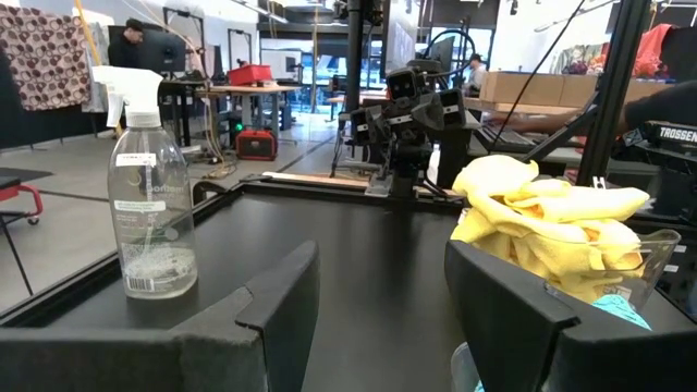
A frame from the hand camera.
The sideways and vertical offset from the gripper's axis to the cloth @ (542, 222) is 0.20 m to the right and 0.10 m down.
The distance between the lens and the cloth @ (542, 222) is 0.39 m.
